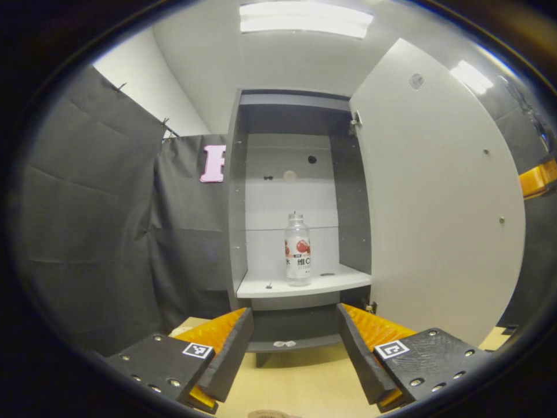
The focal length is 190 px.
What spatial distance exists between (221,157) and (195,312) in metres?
1.305

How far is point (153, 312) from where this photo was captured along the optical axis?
0.795m

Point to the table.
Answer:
(303, 383)

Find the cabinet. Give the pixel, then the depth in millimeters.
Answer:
(291, 116), 594 millimeters

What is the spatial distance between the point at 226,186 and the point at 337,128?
0.548 metres

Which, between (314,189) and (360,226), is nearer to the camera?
(360,226)

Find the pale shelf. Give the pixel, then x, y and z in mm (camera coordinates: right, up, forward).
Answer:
(320,284), at (113, -236, 461)

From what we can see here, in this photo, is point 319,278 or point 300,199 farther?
point 300,199

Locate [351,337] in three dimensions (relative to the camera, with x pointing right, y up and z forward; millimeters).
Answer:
(46, -96, 87)

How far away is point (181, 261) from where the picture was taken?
103.6 centimetres

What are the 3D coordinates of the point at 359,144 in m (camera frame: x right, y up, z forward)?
(0.240, 0.221, 0.489)

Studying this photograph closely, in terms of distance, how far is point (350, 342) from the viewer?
0.085 m

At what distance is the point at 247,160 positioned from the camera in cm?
75.5

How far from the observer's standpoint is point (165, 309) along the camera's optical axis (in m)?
0.932

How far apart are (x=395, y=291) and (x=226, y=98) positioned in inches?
123.64

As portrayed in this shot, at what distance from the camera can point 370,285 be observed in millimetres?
433

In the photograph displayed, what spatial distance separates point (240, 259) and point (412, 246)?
46.4 centimetres

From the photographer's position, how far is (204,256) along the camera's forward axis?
3.535 ft

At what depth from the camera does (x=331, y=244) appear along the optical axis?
0.747 m

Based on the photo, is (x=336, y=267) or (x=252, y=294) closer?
(x=252, y=294)
